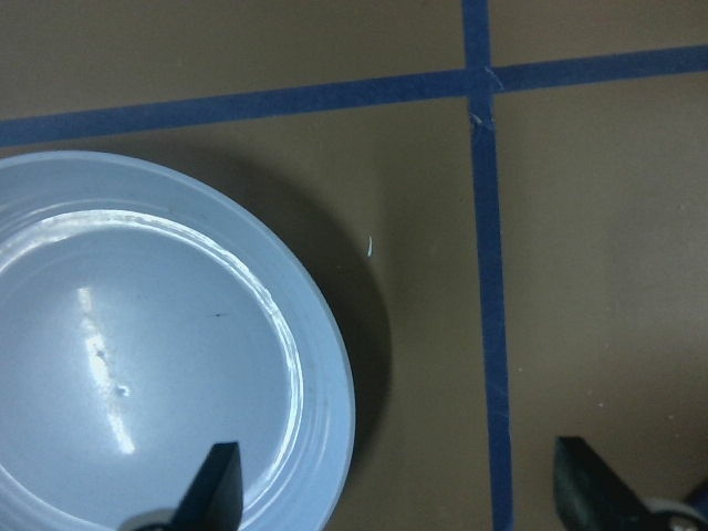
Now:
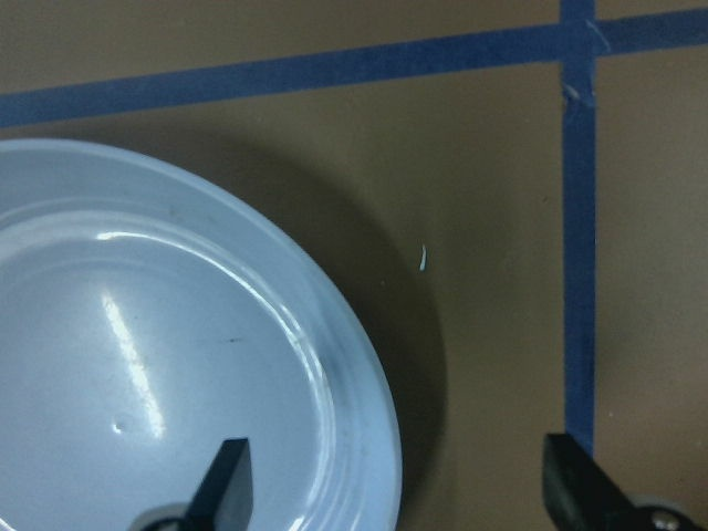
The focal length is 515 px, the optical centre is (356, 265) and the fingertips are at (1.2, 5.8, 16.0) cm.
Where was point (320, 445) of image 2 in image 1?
[290, 402]
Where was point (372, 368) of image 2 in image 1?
[331, 333]
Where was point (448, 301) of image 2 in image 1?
[390, 281]
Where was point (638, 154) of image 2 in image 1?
[528, 165]
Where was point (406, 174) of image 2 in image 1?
[355, 181]
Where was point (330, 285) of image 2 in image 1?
[300, 268]
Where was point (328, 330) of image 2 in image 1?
[297, 304]
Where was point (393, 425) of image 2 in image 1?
[349, 382]
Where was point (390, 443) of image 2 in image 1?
[347, 397]
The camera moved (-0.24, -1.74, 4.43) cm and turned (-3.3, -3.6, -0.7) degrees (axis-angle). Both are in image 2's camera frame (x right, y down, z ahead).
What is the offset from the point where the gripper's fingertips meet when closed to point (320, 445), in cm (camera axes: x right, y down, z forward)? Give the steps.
In image 1: (290, 402)
Lens distortion: small
With the camera's turn undone = (290, 402) rotated by (3.3, 3.6, 0.7) degrees = (322, 369)
Disparity in y = 369 - 445 = -76 px
Pixels from centre = 369 - 265 = 104 px
Depth = (focal length · move down - pixels from centre · move ahead) / disparity = (515 · (-1.74) - 104 · 4.43) / (-76) = (-896.1 - 460.72) / (-76) = -1356.82 / (-76) = 17.9 cm
Right of the camera = (x - centre x) · depth / focal length = (320 - 356) · 17.9 / 515 = -1.3 cm
Down from the camera = (y - centre y) · depth / focal length = (445 - 265) · 17.9 / 515 = 6.3 cm
Offset = (right, down, depth) - fingertips = (-1.3, 6.3, 17.9) - (1.2, 5.8, 16.0) = (-2.5, 0.5, 1.9) cm
Between the fingers? no
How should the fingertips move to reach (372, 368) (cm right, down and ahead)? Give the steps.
In image 1: (331, 333)
Lens distortion: small
With the camera's turn undone = (331, 333) rotated by (3.3, 3.6, 0.7) degrees = (363, 303)
Disparity in y = 303 - 368 = -65 px
Pixels from centre = 303 - 265 = 38 px
Depth = (focal length · move down - pixels from centre · move ahead) / disparity = (515 · (-1.74) - 38 · 4.43) / (-65) = (-896.1 - 168.34) / (-65) = -1064.44 / (-65) = 16.4 cm
Right of the camera = (x - centre x) · depth / focal length = (372 - 356) · 16.4 / 515 = 0.5 cm
Down from the camera = (y - centre y) · depth / focal length = (368 - 265) · 16.4 / 515 = 3.3 cm
Offset = (right, down, depth) - fingertips = (0.5, 3.3, 16.4) - (1.2, 5.8, 16.0) = (-0.7, -2.5, 0.4) cm
Between the fingers? no
